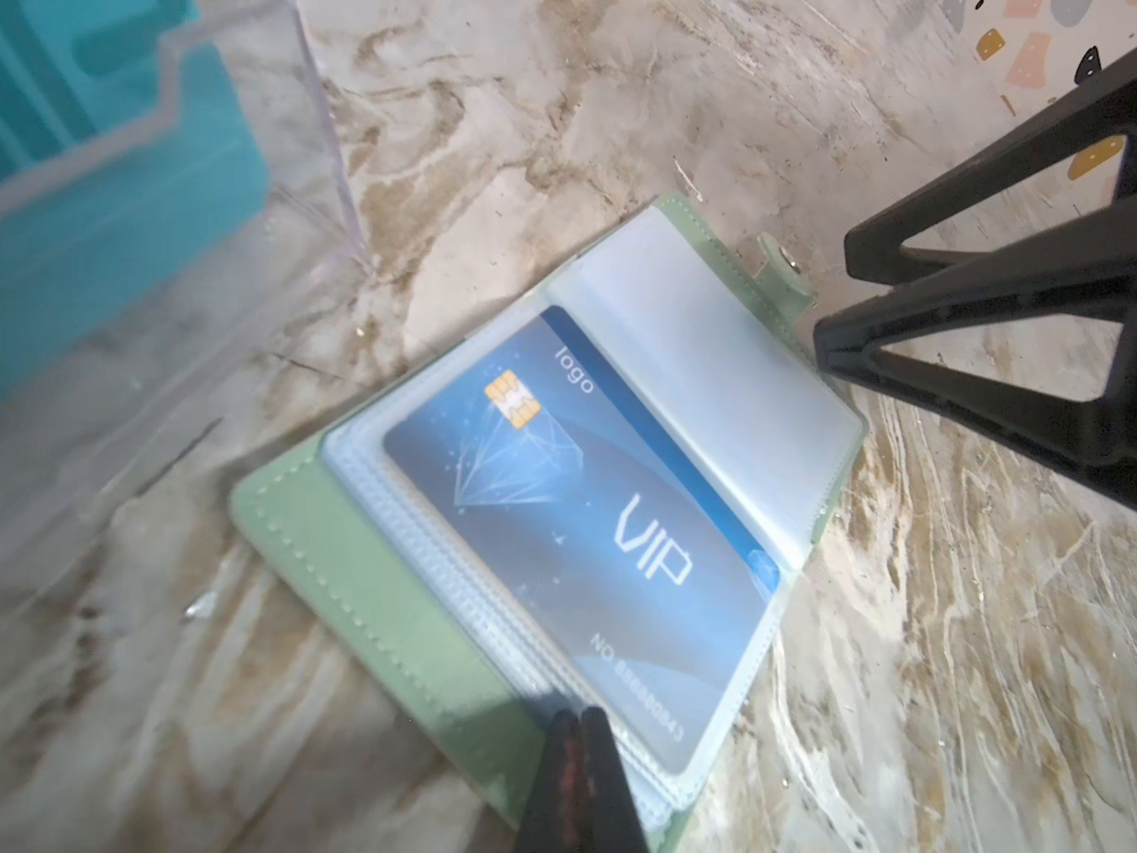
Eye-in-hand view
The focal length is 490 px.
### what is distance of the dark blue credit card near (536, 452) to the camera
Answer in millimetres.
~105mm.

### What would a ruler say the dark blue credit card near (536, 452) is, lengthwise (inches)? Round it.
~3in.

